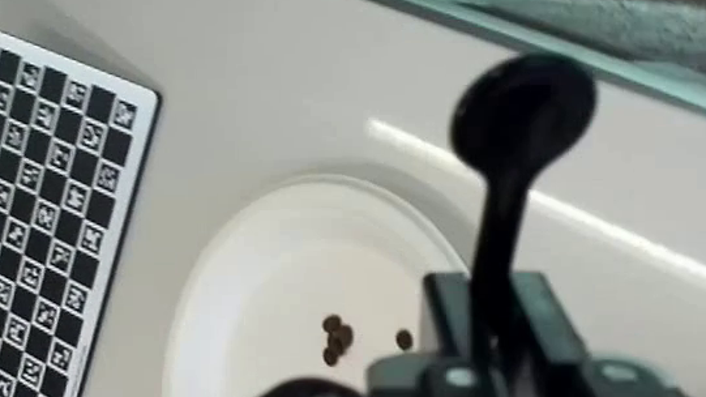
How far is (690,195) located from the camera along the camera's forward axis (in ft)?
1.128

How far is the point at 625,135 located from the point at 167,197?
282mm

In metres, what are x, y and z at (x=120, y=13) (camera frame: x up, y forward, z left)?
(0.116, 0.604, 0.147)

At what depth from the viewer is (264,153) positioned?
49.9cm

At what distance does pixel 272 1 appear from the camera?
508 millimetres

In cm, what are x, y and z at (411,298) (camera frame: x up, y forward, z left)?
(-4.4, 41.8, -2.5)

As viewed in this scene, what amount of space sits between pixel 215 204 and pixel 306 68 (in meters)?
0.093

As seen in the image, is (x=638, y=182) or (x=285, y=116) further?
(x=285, y=116)

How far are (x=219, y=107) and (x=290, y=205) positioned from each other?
0.314 feet

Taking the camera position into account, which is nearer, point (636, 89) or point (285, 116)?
point (636, 89)

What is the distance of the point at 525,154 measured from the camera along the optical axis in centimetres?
14.3

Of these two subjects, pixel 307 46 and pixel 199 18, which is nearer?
pixel 307 46

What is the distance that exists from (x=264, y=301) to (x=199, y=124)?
118 millimetres

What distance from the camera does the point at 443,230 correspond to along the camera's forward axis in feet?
1.363

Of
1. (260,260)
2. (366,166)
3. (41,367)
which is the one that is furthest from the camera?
(41,367)

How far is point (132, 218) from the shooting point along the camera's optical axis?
1.884 ft

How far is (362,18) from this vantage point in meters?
0.462

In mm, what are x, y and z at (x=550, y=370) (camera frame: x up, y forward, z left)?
(-24, 137, -28)

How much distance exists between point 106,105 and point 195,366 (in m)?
0.183

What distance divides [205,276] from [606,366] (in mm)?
383

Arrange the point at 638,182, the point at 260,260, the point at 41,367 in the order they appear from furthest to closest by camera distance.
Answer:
the point at 41,367 > the point at 260,260 > the point at 638,182

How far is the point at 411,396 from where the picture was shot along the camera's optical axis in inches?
5.09

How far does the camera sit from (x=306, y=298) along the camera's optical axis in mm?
461
